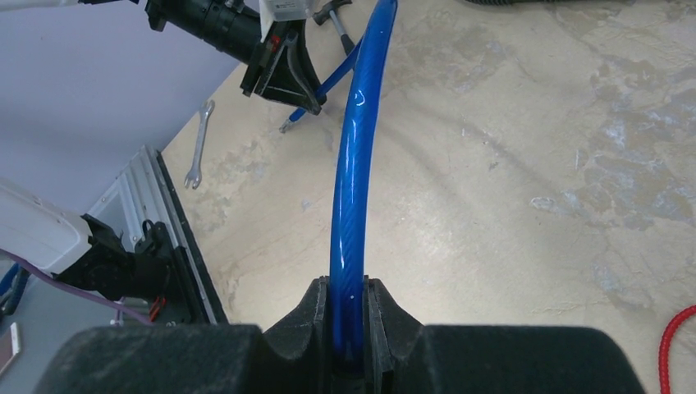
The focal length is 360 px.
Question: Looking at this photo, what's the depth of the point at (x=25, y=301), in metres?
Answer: approx. 0.727 metres

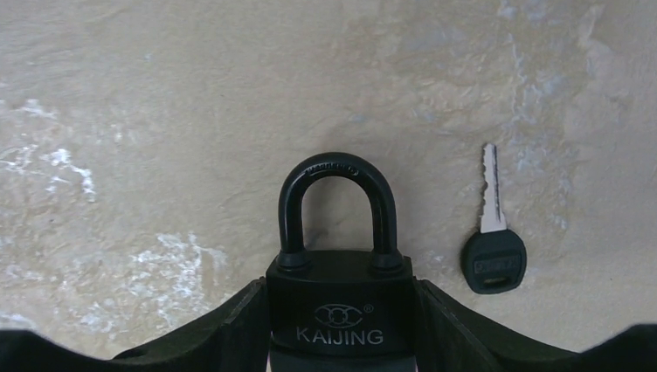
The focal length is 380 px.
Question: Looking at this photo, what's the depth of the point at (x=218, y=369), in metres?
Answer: approx. 0.079 metres

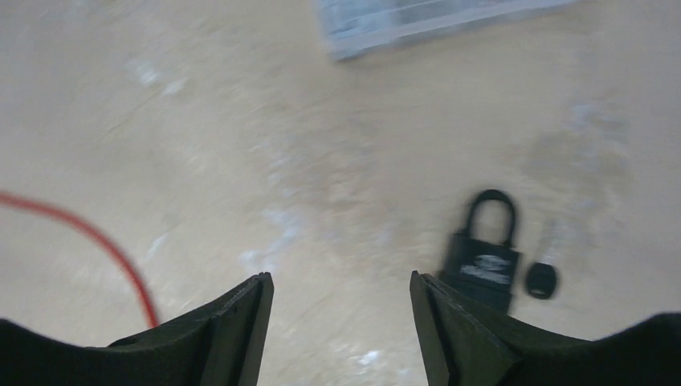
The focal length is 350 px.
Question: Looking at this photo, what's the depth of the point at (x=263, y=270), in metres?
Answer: approx. 0.272 metres

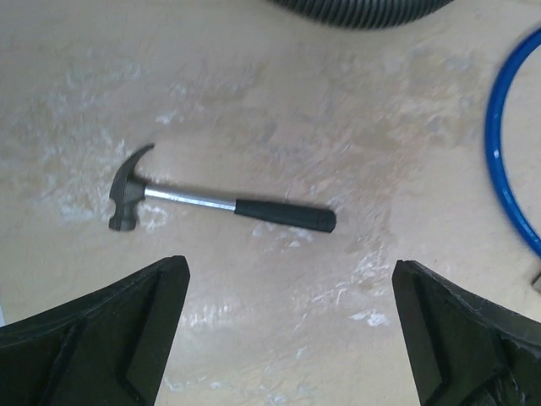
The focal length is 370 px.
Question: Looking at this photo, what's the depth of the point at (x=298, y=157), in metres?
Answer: approx. 0.290 metres

